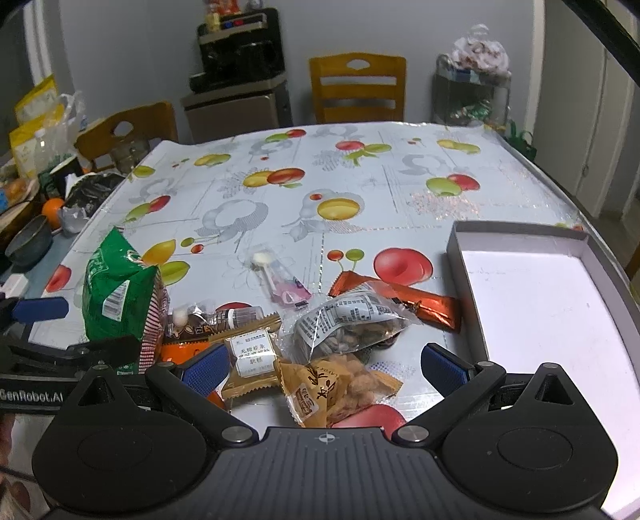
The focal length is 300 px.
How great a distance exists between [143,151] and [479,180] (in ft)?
2.35

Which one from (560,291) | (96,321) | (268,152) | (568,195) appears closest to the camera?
(96,321)

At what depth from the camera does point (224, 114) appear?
1.03 metres

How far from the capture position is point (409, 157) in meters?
0.48

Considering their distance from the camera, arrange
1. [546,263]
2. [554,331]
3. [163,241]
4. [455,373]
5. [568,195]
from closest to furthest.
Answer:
[455,373], [554,331], [546,263], [163,241], [568,195]

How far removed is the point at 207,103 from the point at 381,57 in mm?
776

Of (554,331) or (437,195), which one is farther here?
(437,195)

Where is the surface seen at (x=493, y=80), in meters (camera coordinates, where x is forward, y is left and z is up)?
(0.951, -0.735, 0.854)

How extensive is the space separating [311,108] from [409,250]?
4.396 ft

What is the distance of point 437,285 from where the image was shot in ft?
0.90

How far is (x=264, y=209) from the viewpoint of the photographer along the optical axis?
0.40 meters

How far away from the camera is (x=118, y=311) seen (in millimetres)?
179

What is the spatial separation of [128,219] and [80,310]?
0.21m

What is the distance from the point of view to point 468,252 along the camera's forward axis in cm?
29.2

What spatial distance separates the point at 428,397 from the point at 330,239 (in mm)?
202

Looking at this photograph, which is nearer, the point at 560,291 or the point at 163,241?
the point at 560,291

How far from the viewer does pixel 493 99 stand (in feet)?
3.68

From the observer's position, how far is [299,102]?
133.2cm

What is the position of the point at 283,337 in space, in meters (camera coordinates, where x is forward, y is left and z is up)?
(0.233, 0.035, -0.050)

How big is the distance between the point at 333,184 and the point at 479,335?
314 mm

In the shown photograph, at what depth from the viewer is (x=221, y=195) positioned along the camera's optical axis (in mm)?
440

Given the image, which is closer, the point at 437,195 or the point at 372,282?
the point at 372,282

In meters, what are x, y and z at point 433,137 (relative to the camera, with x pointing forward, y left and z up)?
(0.559, -0.228, 0.294)
